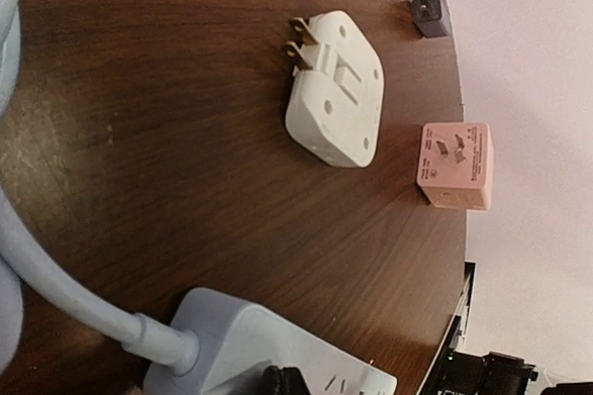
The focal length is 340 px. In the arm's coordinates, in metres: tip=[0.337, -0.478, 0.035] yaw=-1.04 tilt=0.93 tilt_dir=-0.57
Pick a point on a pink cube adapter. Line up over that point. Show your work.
Pink cube adapter: pixel (454, 165)
Going straight down, the gripper lands at: (214, 349)
Gap right in the picture ≈ 0.214 m
Gap up in the picture ≈ 0.078 m
Picture right, in the arm's axes = (cos(yaw), sin(yaw)) = (cos(-1.04), sin(-1.04)) = (0.506, -0.862)
Picture up, in the arm's axes = (-sin(yaw), cos(yaw)) = (0.862, 0.506)
Move = gap right × picture right + gap up × picture up = 0.214 × (0.506, -0.862) + 0.078 × (0.862, 0.506) = (0.176, -0.145) m
Target = tip + move = (0.337, -0.478) + (0.176, -0.145) = (0.513, -0.623) m
Length of the move = √(0.176² + (-0.145)²) = 0.228 m
Lined up to begin with (within 0.02 m)? 0.228 ≥ 0.02, so no
